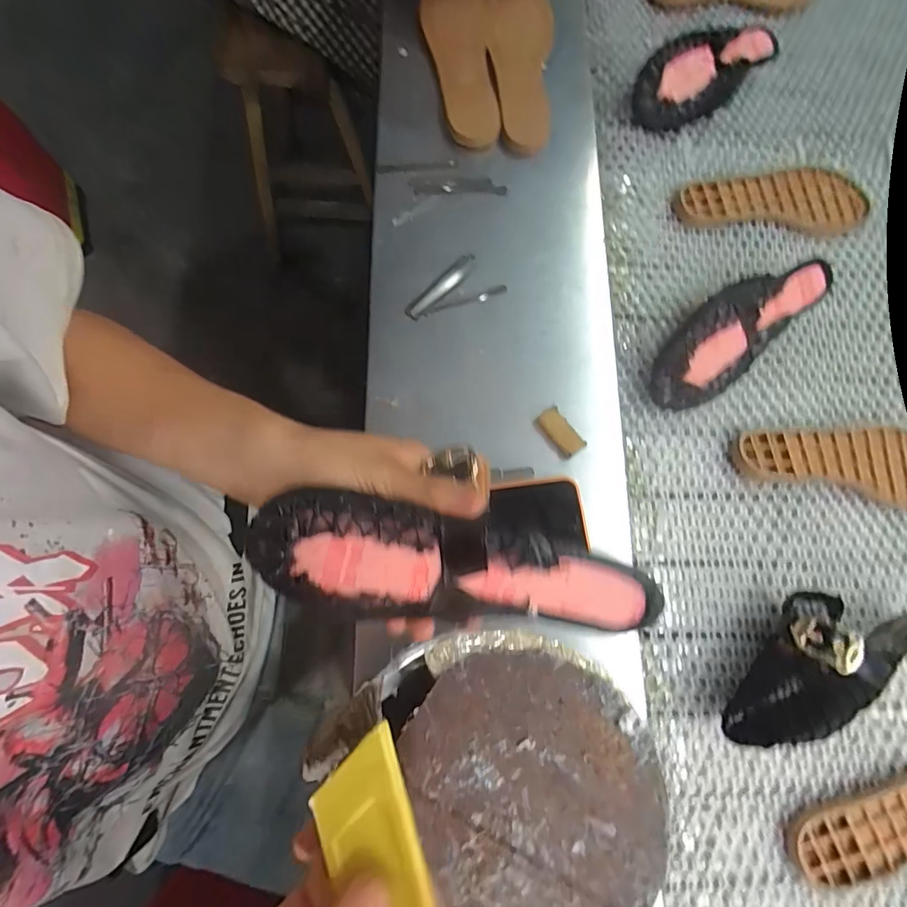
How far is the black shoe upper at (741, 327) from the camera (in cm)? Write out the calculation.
Edge pixels: (663, 409), (819, 259)
True size ~ 21.7 cm
Size in pixels = sqrt((819 - 663)**2 + (409 - 259)**2) = 216 px
Focal length ~ 480 px
Depth = focal length * true size / size in pixels = 480 * 21.7 / 216 = 48.2 cm
